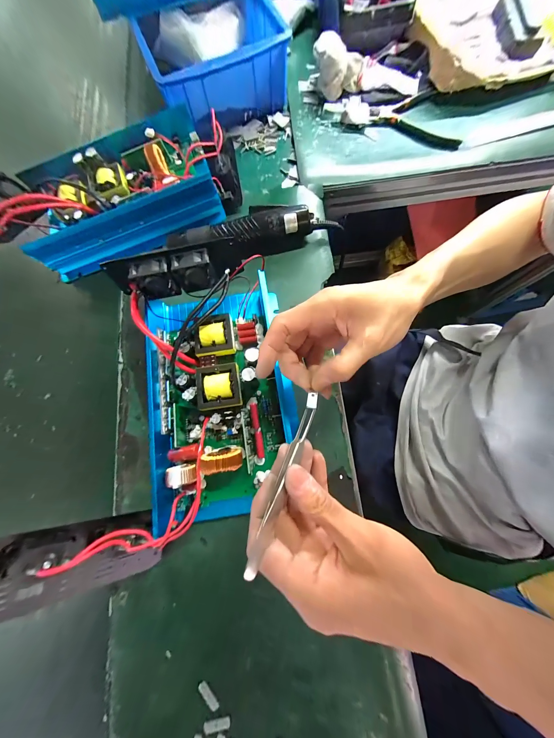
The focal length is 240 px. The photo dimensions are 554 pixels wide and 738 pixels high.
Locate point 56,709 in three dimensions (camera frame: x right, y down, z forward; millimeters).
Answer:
(-341, 525, 373)

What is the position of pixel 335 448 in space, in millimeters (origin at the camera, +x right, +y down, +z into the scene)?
(71, 96, 290)

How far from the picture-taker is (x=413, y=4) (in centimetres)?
36.6

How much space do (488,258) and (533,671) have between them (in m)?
0.330

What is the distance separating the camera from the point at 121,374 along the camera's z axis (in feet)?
1.049

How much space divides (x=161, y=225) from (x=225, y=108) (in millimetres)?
213

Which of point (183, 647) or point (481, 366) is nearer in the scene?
point (183, 647)

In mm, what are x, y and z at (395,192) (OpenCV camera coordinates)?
(193, -286, 392)

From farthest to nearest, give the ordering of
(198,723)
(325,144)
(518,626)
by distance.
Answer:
(325,144) > (198,723) > (518,626)

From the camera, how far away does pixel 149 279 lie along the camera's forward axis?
24.8 centimetres

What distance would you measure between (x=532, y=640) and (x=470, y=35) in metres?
0.770

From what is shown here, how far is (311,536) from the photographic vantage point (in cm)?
17.4

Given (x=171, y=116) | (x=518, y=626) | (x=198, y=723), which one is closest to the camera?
(x=518, y=626)

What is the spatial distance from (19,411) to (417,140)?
0.697 m

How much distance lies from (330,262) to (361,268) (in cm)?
78.7

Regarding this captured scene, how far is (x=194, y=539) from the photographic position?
0.268 metres

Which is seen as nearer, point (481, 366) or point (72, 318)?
point (481, 366)

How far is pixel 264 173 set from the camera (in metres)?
0.381

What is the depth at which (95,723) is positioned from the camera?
1.190 ft

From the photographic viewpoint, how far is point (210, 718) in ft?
0.767

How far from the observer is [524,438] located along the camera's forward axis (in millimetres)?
250

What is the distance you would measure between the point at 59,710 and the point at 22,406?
0.479 m

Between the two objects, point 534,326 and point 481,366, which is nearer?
point 534,326
